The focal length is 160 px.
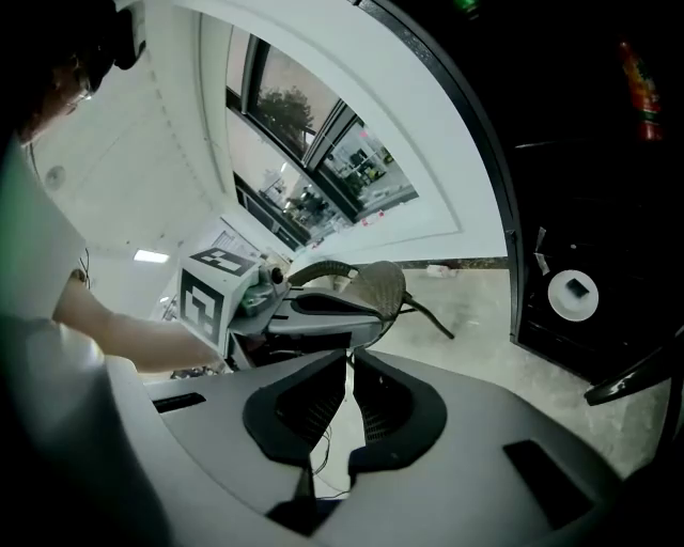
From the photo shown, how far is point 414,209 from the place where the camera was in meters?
0.861

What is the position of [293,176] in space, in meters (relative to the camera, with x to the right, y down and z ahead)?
(-0.563, -0.971, 1.434)

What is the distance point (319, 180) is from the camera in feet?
4.183

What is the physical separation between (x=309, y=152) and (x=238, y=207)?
2.821 metres

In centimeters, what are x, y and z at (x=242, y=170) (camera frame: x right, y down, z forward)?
(-145.3, -139.7, 173.3)

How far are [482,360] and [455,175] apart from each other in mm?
703

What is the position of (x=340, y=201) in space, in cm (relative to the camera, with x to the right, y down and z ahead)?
(-8.3, -65.5, 139.4)

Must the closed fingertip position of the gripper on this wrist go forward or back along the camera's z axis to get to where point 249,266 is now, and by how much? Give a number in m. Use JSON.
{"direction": "forward", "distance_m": 0.043}

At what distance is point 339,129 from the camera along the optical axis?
0.779m

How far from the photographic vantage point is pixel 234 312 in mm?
116

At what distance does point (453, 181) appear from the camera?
48.0 cm

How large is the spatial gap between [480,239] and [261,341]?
2.777ft

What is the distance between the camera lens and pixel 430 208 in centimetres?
63.4

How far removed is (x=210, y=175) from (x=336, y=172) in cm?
267.8

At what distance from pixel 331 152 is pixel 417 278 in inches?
42.68

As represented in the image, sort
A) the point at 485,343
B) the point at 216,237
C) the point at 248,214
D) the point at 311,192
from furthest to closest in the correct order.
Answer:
the point at 216,237 > the point at 248,214 > the point at 311,192 > the point at 485,343

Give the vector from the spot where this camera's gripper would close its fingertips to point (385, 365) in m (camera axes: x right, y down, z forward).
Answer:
(0.027, -0.001, -0.023)

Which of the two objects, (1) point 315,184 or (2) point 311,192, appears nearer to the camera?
(1) point 315,184

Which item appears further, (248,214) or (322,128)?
(248,214)

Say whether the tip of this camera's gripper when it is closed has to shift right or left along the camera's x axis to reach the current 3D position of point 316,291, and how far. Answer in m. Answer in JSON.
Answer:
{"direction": "left", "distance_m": 0.033}

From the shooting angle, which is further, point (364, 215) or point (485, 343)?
point (364, 215)

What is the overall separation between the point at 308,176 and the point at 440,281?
129.0 cm

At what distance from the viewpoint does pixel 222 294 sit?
4.21 inches

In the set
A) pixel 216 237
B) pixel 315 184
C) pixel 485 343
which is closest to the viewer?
pixel 485 343

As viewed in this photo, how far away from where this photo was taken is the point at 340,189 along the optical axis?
1352 millimetres

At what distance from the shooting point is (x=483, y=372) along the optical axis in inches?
17.78

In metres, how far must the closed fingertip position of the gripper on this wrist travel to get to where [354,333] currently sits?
0.036
